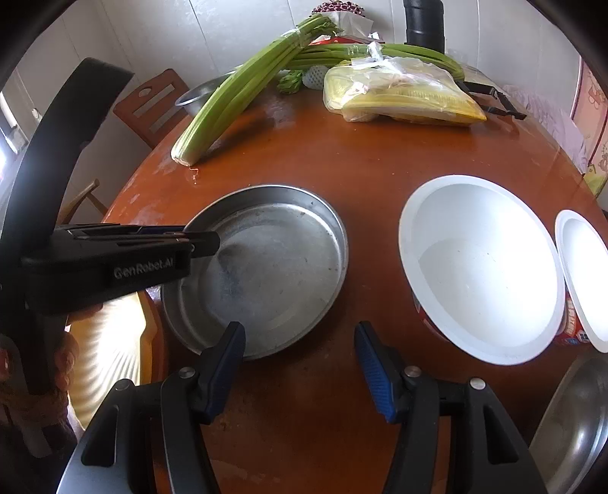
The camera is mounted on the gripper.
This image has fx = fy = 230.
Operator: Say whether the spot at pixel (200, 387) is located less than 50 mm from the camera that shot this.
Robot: No
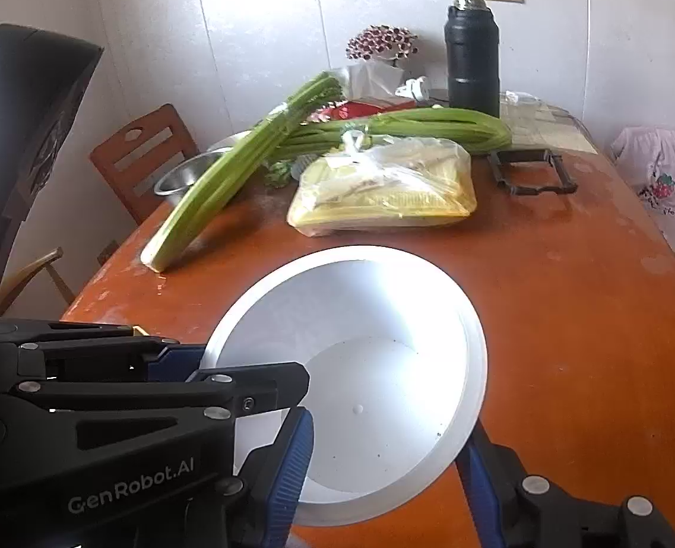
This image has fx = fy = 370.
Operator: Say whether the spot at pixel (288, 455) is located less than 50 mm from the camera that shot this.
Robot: No
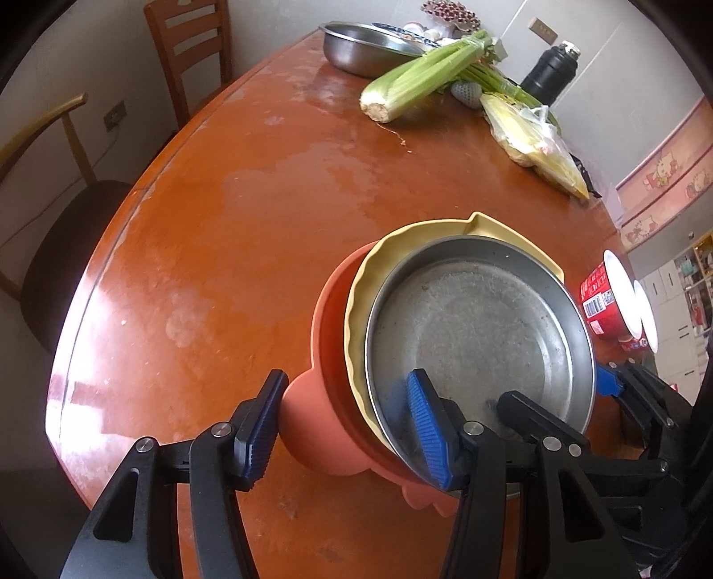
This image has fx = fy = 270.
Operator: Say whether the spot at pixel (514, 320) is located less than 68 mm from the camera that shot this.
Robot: No
